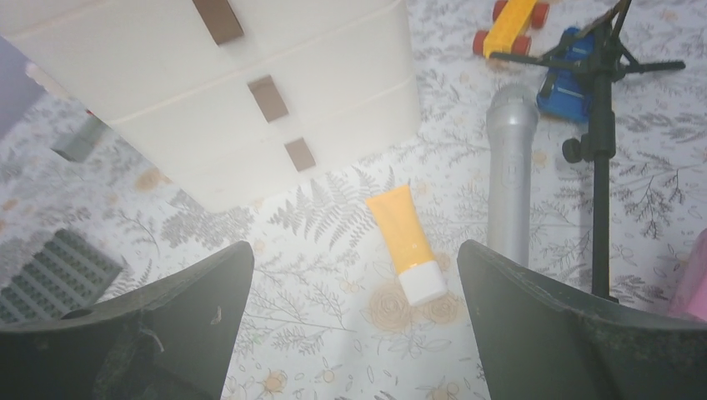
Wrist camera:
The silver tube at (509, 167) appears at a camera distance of 31 cm.
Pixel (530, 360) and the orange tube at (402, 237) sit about 23 cm from each other.
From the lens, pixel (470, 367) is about 27 cm away.
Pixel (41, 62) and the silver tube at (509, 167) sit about 36 cm from each other.
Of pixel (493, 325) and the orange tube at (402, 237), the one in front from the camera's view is pixel (493, 325).
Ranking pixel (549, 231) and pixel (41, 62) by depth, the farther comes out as pixel (549, 231).
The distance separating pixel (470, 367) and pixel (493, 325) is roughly 19 cm.
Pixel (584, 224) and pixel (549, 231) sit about 3 cm from each other.
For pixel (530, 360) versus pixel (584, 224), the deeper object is pixel (584, 224).
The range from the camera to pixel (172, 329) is 9 cm.
